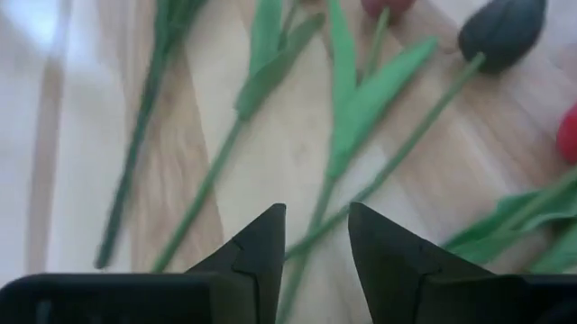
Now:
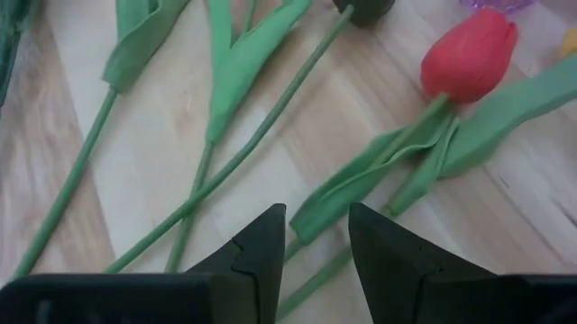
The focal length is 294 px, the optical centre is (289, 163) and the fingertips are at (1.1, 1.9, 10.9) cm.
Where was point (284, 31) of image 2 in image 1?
[407, 75]
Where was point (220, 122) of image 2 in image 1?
[343, 159]
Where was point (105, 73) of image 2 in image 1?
[237, 102]
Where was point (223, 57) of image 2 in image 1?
[348, 95]
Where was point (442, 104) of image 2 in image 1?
out of view
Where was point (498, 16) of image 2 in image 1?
out of view
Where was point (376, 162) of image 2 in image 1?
[505, 225]
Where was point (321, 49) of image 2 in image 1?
[446, 97]
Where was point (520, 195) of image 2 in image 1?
out of view
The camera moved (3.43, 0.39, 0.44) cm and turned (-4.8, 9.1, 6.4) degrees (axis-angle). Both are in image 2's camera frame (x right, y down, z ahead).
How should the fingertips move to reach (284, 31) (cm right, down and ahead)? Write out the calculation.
In image 1: (407, 75)
Lens distortion: small
Without the rotation = (407, 75) rotated by (4.8, -9.1, -6.4) degrees = (347, 42)
Disparity in x = 347 - 284 = 63 px
Pixels from centre = 347 - 289 = 58 px
Depth = (focal length * move right - pixels from centre * move ahead) / disparity = (294 * 3.43 - 58 * 0.44) / 63 = (1008.42 - 25.52) / 63 = 982.9 / 63 = 15.6 cm
Right of the camera = (x - centre x) * depth / focal length = (284 - 289) * 15.6 / 294 = -0.3 cm
Down from the camera = (y - centre y) * depth / focal length = (31 - 163) * 15.6 / 294 = -7.0 cm
From the fingertips = (right, down, depth) - fingertips = (-0.3, -7.0, 15.6) - (1.1, 1.9, 10.9) = (-1.4, -8.9, 4.7) cm
Would the fingertips close on that exact spot? no
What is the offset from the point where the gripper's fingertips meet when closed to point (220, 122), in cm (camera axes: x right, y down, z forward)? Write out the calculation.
In image 1: (343, 159)
Lens distortion: small
Without the rotation = (343, 159) rotated by (4.8, -9.1, -6.4) degrees = (294, 131)
Disparity in x = 294 - 220 = 74 px
Pixels from centre = 294 - 289 = 5 px
Depth = (focal length * move right - pixels from centre * move ahead) / disparity = (294 * 3.43 - 5 * 0.44) / 74 = (1008.42 - 2.2) / 74 = 1006.22 / 74 = 13.6 cm
Right of the camera = (x - centre x) * depth / focal length = (220 - 289) * 13.6 / 294 = -3.2 cm
Down from the camera = (y - centre y) * depth / focal length = (122 - 163) * 13.6 / 294 = -1.9 cm
From the fingertips = (right, down, depth) - fingertips = (-3.2, -1.9, 13.6) - (1.1, 1.9, 10.9) = (-4.3, -3.8, 2.7) cm
Would the fingertips close on that exact spot? no
